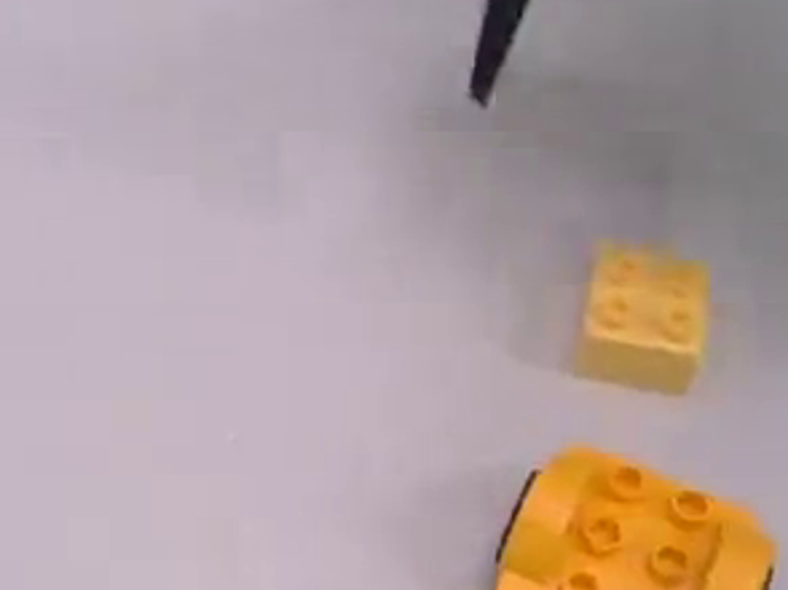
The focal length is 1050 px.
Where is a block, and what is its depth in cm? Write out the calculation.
Pixel: (647, 320)
Edges: (634, 385), (656, 250)
Span in the image = √((656 - 634)² + (385 - 250)²) = 137 px
Actual span ≈ 4.0 cm
Depth = focal length × actual span / span in the image = 1050 × 4.0 / 137 = 30.7 cm
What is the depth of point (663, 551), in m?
0.24
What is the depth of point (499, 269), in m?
0.33
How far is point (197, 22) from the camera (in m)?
0.41
